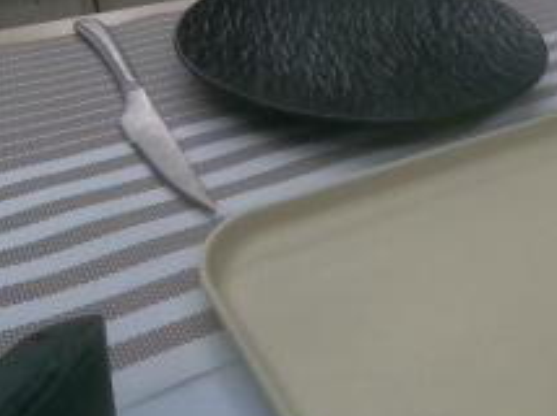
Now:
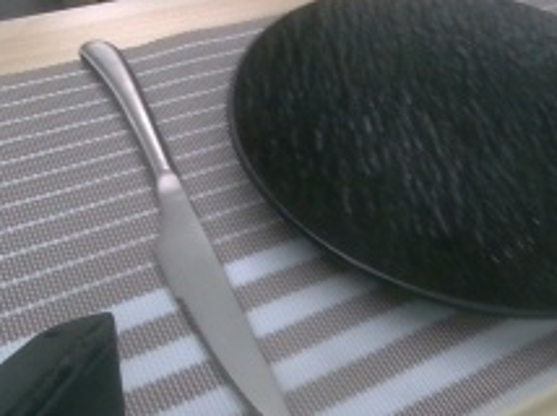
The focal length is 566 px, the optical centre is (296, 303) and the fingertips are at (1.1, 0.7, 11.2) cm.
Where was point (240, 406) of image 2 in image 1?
[173, 195]
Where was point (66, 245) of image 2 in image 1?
[56, 124]
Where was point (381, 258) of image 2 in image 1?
[291, 102]
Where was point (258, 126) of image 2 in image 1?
[197, 44]
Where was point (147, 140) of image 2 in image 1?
[117, 67]
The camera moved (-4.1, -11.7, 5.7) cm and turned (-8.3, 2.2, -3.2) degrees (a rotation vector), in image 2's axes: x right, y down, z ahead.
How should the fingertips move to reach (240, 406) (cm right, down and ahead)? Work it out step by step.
Same point in image 1: (173, 195)
Lens distortion: small
Without the rotation = (173, 195) rotated by (8.3, -2.2, 3.2) degrees = (153, 98)
Shift in y = 98 - 406 = -308 px
Pixels from centre = 98 - 303 = -205 px
Depth = (focal length * move down - pixels from centre * move ahead) / shift = (566 * (-11.7) - (-205) * 5.7) / (-308) = (-6622.2 - (-1168.5)) / (-308) = -5453.7 / (-308) = 17.7 cm
Right of the camera = (x - centre x) * depth / focal length = (240 - 296) * 17.7 / 566 = -1.8 cm
Down from the camera = (y - centre y) * depth / focal length = (406 - 303) * 17.7 / 566 = 3.2 cm
From the fingertips = (right, down, depth) - fingertips = (-1.8, 3.2, 17.7) - (1.1, 0.7, 11.2) = (-2.9, 2.5, 6.5) cm
Between the fingers? no
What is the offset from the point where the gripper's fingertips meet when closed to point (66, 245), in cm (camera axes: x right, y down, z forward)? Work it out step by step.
Same point in image 1: (56, 124)
Lens distortion: small
Without the rotation = (56, 124) rotated by (8.3, -2.2, 3.2) degrees = (28, 9)
Shift in y = 9 - 245 = -236 px
Pixels from centre = 9 - 303 = -294 px
Depth = (focal length * move down - pixels from centre * move ahead) / shift = (566 * (-11.7) - (-294) * 5.7) / (-236) = (-6622.2 - (-1675.8)) / (-236) = -4946.4 / (-236) = 21.0 cm
Right of the camera = (x - centre x) * depth / focal length = (66 - 296) * 21.0 / 566 = -8.5 cm
Down from the camera = (y - centre y) * depth / focal length = (245 - 303) * 21.0 / 566 = -2.2 cm
From the fingertips = (right, down, depth) - fingertips = (-8.5, -2.2, 21.0) - (1.1, 0.7, 11.2) = (-9.6, -2.9, 9.8) cm
Between the fingers? no
